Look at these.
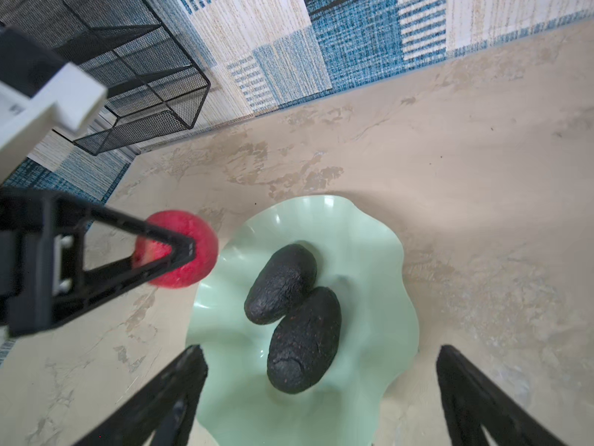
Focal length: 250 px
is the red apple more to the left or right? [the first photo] Left.
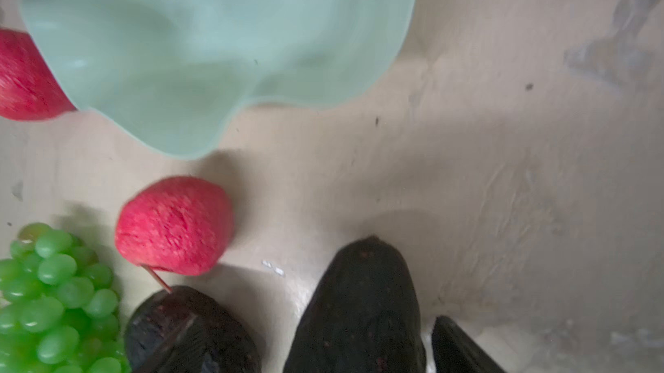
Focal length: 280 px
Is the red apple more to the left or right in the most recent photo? Left.
